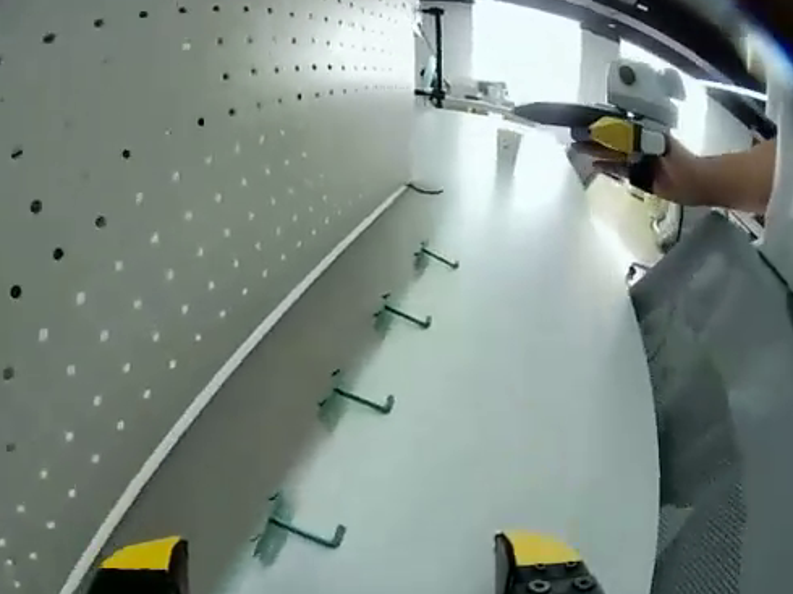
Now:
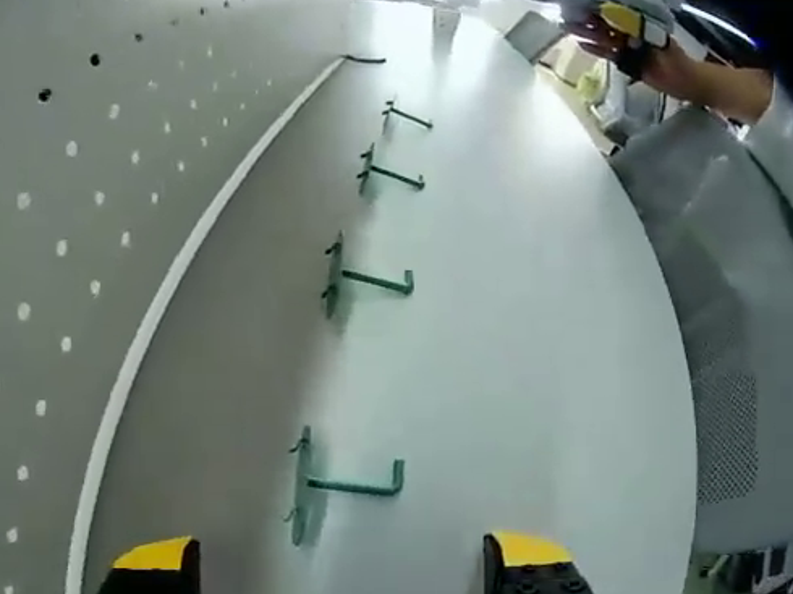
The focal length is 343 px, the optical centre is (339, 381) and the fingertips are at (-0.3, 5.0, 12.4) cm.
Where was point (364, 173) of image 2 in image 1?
[380, 313]
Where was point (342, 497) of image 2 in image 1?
[296, 539]
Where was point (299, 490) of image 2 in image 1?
[268, 524]
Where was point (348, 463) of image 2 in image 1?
[306, 519]
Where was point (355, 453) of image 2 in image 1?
[313, 514]
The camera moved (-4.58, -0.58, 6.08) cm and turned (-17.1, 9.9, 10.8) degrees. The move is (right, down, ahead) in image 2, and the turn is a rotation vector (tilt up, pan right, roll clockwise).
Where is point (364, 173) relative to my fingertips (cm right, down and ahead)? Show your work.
Match in image 1: (380, 313)
Lens distortion: noticeable, but triangulation still works here
Corrected for the turn = (380, 313) rotated by (17.1, -9.9, -10.8) degrees = (296, 195)
Shift in x = 296 - 364 = -68 px
Pixels from centre = 296 - 339 = -43 px
Depth = (focal length * move right - pixels from centre * move ahead) / shift = (343 * (-4.58) - (-43) * 6.08) / (-68) = (-1570.94 - (-261.44)) / (-68) = -1309.5 / (-68) = 19.3 cm
Right of the camera ~ 1.7 cm
Down from the camera ~ -13.4 cm
From the fingertips = (right, down, depth) - fingertips = (1.7, -13.4, 19.3) - (-0.3, 5.0, 12.4) = (2.0, -18.4, 6.9) cm
If I closed now, would that point be between the fingertips? no
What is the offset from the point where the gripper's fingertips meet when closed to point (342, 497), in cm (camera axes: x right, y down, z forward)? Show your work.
Match in image 1: (296, 539)
Lens distortion: small
Corrected for the turn = (296, 539) rotated by (17.1, -9.9, -10.8) degrees = (260, 440)
Shift in x = 260 - 342 = -82 px
Pixels from centre = 260 - 339 = -79 px
Depth = (focal length * move right - pixels from centre * move ahead) / shift = (343 * (-4.58) - (-79) * 6.08) / (-82) = (-1570.94 - (-480.32)) / (-82) = -1090.62 / (-82) = 13.3 cm
Right of the camera ~ 0.1 cm
Down from the camera ~ 4.7 cm
From the fingertips = (right, down, depth) - fingertips = (0.1, 4.7, 13.3) - (-0.3, 5.0, 12.4) = (0.4, -0.3, 0.9) cm
If I closed now, would that point be between the fingertips? maybe
